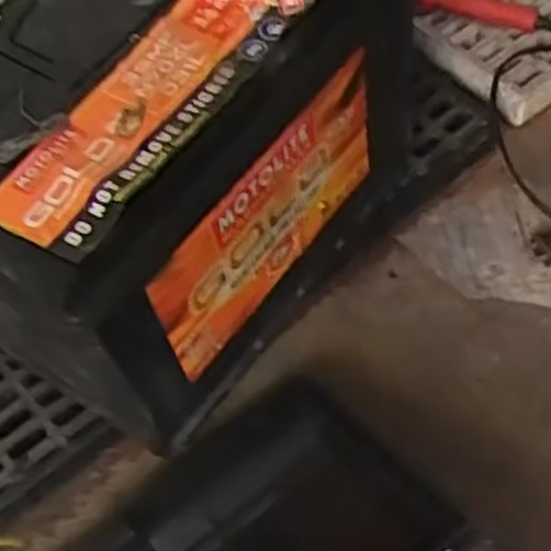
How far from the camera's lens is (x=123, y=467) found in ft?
1.949

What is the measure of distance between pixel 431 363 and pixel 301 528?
15.9 centimetres

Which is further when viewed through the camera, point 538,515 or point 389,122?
point 389,122

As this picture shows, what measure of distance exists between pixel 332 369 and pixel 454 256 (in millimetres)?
140

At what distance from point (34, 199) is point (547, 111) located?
452mm

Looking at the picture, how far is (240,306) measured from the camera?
539 millimetres

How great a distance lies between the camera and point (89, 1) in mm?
512

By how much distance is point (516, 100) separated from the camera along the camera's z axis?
27.03 inches

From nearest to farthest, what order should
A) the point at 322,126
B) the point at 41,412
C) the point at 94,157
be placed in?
the point at 94,157 < the point at 322,126 < the point at 41,412

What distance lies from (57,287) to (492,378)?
0.330 m

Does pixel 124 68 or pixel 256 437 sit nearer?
pixel 124 68

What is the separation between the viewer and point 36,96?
0.465 meters

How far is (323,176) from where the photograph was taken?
555mm

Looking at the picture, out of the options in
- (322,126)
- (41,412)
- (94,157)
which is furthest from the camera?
(41,412)

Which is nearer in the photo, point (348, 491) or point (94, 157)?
point (94, 157)

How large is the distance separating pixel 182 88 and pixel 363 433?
25.6 centimetres

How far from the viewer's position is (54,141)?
0.446m

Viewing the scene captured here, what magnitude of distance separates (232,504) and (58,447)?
0.414 feet

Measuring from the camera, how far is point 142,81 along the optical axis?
464 mm

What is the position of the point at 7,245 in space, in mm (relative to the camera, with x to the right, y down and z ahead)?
(-125, -13, 413)

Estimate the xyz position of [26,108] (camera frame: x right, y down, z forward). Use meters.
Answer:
(-0.126, -0.083, 0.459)

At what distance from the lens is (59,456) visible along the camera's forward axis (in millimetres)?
571

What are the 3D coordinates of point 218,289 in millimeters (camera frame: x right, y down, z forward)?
(-33, 9, 507)
